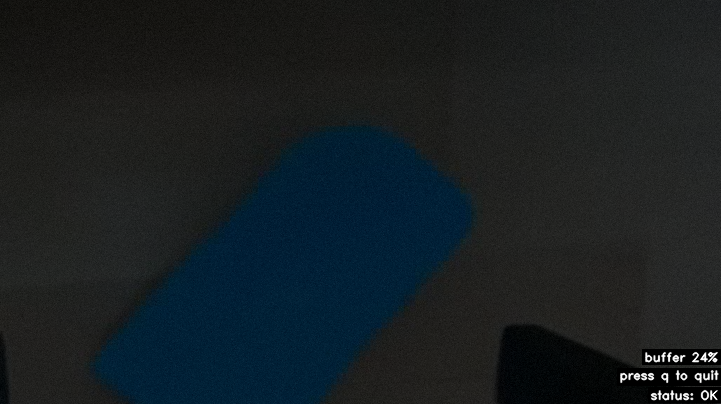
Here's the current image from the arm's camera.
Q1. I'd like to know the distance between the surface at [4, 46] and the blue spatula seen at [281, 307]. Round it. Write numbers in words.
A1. six centimetres

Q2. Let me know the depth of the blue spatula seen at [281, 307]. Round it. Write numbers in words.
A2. fifteen centimetres

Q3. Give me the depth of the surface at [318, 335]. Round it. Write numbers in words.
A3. fifteen centimetres

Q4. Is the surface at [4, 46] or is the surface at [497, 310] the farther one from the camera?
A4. the surface at [497, 310]

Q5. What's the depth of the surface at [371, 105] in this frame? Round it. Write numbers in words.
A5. fourteen centimetres

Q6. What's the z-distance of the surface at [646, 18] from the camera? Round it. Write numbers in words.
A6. fifteen centimetres

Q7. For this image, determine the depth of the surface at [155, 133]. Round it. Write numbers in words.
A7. fourteen centimetres

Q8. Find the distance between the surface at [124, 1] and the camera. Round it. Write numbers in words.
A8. thirteen centimetres

